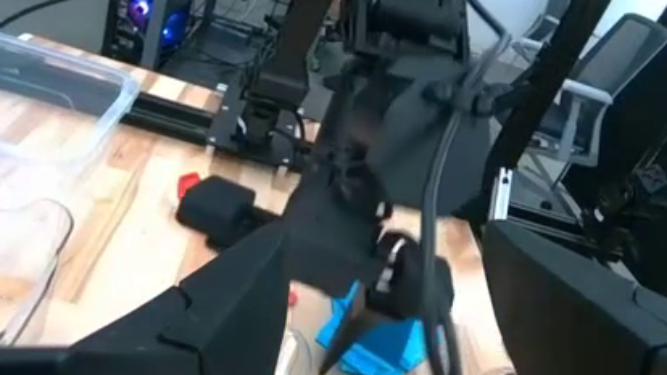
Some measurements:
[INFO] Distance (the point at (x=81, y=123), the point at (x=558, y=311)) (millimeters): 726
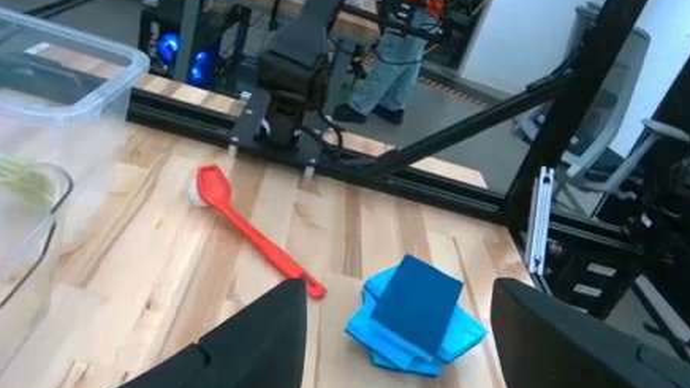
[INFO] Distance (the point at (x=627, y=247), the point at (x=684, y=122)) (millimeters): 2089
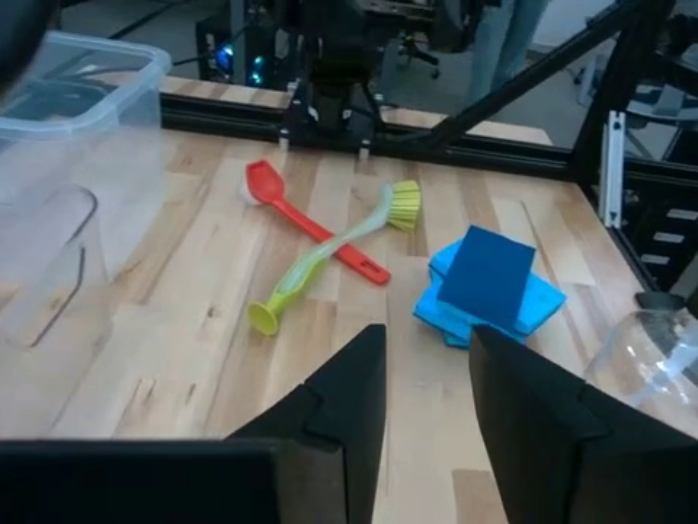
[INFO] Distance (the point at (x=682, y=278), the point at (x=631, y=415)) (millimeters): 828
